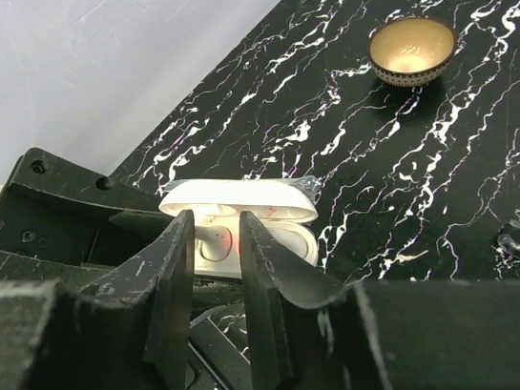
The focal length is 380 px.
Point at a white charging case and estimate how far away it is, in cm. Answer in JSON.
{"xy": [216, 200], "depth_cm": 15.0}
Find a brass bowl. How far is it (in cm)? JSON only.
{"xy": [412, 50], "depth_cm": 54.3}
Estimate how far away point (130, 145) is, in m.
0.691
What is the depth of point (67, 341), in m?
0.039
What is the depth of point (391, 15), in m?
0.627
